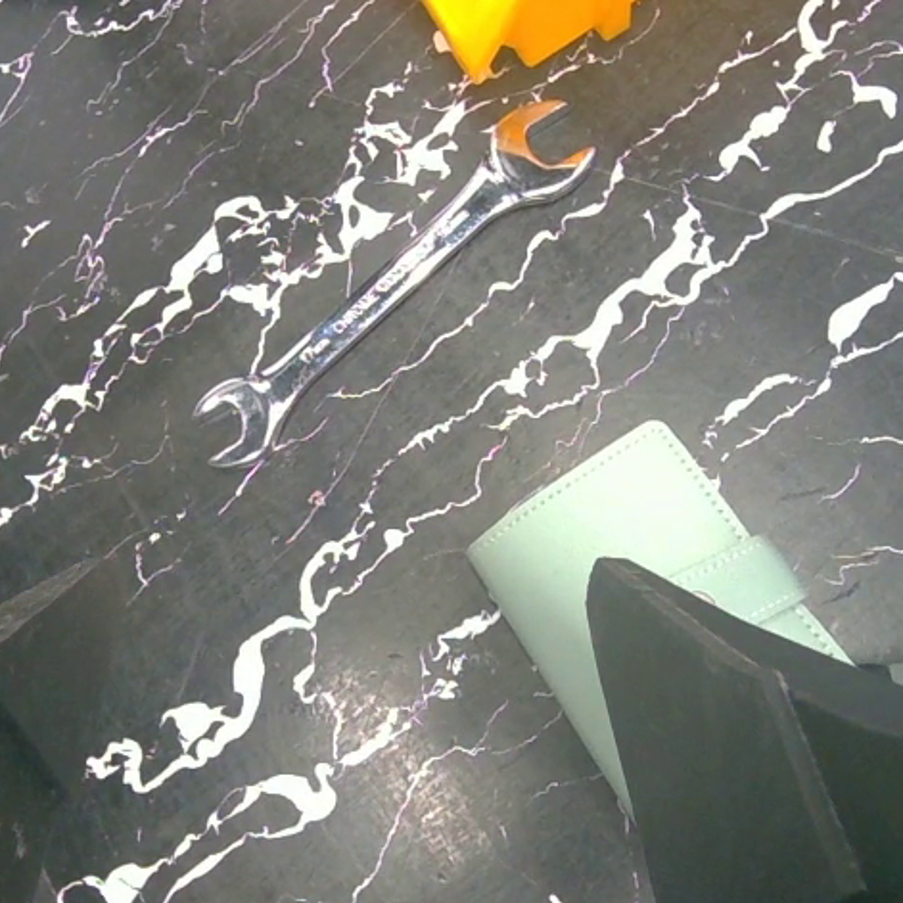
Question: If the gripper moves 10 centimeters in the direction it points, is it still short of the wrench at [512, 183], or not? True or false?
Answer: true

Question: Operator question: is the wrench at [512, 183] on the right of the gripper? True or false?
Answer: true

